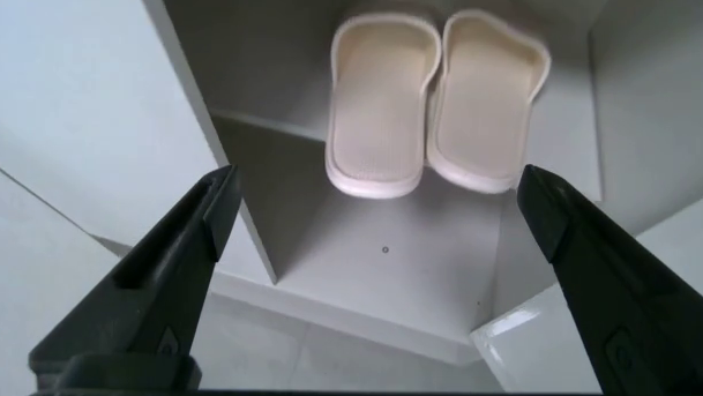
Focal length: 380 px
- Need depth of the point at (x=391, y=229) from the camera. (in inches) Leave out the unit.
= 19.5
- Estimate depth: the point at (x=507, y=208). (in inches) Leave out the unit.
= 18.8
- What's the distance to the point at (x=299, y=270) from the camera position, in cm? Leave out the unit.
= 47.2
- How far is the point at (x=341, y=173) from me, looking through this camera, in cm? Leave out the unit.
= 27.6
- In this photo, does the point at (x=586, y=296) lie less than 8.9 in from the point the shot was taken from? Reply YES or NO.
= YES
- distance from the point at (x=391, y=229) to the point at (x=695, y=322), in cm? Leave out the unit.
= 42.7
